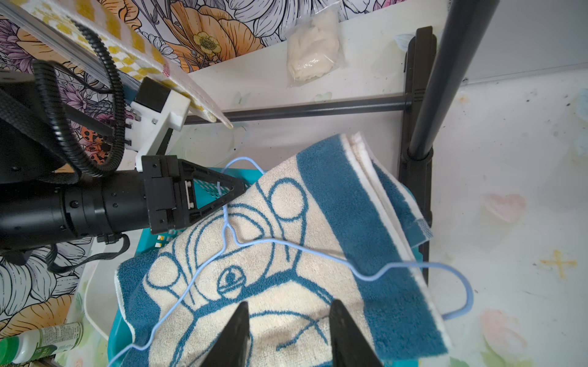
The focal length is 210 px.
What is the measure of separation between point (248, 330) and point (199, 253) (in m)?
0.19

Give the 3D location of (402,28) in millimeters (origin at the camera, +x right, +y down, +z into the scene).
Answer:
(199, -268, 361)

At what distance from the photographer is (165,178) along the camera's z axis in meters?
0.19

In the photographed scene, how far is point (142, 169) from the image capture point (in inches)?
7.14

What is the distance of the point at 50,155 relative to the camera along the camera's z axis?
0.513 ft

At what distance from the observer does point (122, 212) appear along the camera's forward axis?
0.19 meters

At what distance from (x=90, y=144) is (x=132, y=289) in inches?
21.22

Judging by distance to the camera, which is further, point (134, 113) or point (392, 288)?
point (134, 113)

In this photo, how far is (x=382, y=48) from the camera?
365mm

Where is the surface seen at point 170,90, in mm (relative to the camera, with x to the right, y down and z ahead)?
(-124, -100, 216)

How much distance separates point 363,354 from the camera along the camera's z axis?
0.06m

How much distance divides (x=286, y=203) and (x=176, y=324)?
19.6 cm

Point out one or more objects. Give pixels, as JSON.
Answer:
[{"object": "loose pale blue wire hanger", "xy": [225, 215]}]

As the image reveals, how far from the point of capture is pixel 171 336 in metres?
0.25

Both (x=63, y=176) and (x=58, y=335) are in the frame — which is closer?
(x=63, y=176)

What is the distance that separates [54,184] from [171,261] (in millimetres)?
136

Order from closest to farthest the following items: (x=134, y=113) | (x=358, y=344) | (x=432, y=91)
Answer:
(x=358, y=344), (x=432, y=91), (x=134, y=113)

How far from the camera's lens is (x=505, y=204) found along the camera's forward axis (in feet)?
0.80
